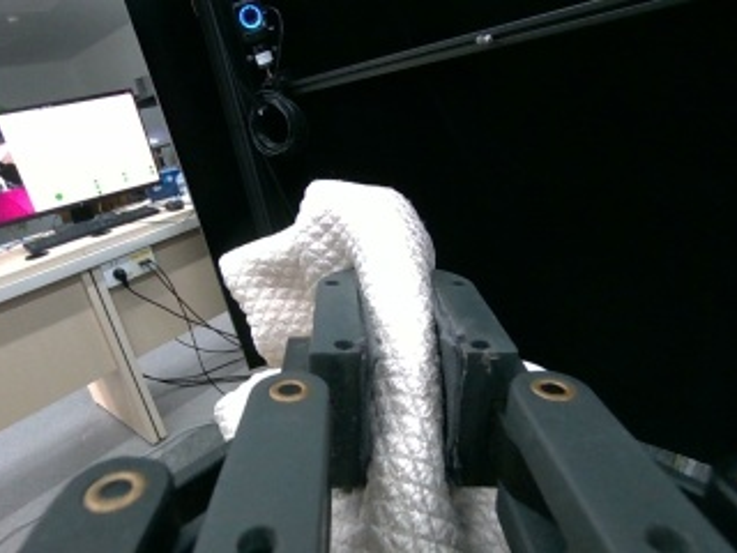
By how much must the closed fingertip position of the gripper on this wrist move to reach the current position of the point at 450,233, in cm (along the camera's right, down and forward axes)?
(18.9, -11.0, 109.5)

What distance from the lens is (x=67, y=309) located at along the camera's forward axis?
1476mm

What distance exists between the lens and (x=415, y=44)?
1.071 metres

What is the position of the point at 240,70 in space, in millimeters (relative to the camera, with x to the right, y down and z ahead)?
(-343, -551, 1322)

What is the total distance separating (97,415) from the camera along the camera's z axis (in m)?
2.003

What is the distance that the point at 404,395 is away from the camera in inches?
3.39

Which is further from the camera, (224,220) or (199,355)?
(199,355)

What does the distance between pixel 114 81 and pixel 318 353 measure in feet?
22.731

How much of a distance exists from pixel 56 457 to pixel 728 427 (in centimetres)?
205.6

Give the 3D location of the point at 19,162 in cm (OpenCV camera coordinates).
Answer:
(-117.5, -38.4, 162.9)

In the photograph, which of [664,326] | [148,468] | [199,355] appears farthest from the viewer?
[199,355]

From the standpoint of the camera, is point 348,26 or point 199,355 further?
point 199,355

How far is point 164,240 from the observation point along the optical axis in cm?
164.9

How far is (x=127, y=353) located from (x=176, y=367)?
60.6 cm

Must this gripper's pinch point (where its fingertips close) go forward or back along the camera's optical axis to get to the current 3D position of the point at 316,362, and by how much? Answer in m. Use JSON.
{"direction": "back", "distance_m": 0.037}

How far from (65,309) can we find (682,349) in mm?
1604

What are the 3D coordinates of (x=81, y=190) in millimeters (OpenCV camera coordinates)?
(-1032, -311, 1754)

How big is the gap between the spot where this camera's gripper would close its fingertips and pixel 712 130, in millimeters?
947

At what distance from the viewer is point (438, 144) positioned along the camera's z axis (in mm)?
1136

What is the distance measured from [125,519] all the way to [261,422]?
1.8 centimetres

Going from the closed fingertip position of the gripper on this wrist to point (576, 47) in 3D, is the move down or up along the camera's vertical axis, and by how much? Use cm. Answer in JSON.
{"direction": "up", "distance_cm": 41.7}

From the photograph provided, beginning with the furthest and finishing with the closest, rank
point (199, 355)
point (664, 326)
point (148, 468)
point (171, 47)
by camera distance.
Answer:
point (199, 355) → point (171, 47) → point (664, 326) → point (148, 468)

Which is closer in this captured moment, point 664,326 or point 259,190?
point 664,326

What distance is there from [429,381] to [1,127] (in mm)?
1995

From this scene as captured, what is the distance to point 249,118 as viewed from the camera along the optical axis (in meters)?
1.367

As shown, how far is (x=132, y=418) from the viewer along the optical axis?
1.785 metres

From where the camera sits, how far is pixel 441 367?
9.1 centimetres
